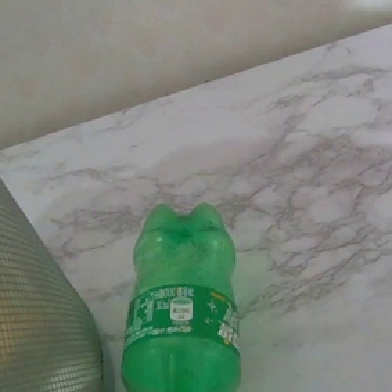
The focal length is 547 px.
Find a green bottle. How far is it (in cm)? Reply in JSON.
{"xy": [182, 359], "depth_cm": 25.8}
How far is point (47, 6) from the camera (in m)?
0.47
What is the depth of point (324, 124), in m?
0.42
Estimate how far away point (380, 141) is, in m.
0.39
